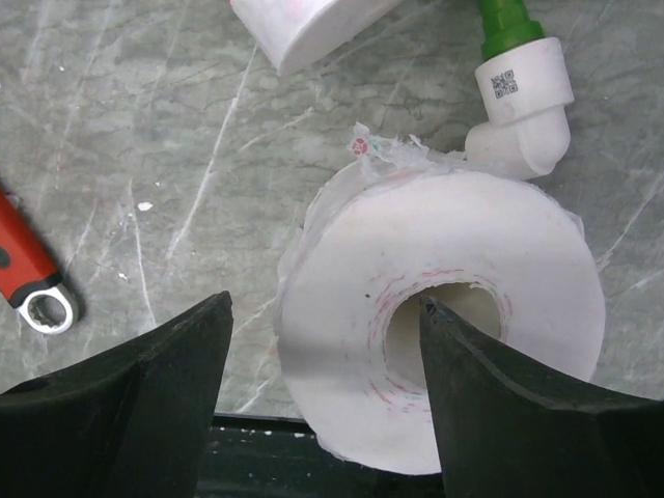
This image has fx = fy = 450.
Q: Is the separation between the spot at (98, 159) and the camera under 10 cm?
A: no
Q: How much farther than the spot at (542, 266) is the spot at (11, 163) from the camera? Roughly is fine. Tell me briefly.
A: Roughly 11 cm farther from the camera.
Q: quick q: the spot at (416, 465) farther from cam than the spot at (524, 123)?
A: no
Q: What is the depth value of the spot at (147, 435)? Roughly is fine. Tell me briefly.
A: 9 cm from the camera.
Q: How far away does the spot at (462, 181) sit from the point where this was shot? Roughly is fine. Tell me briefly.
A: I'd say 13 cm.
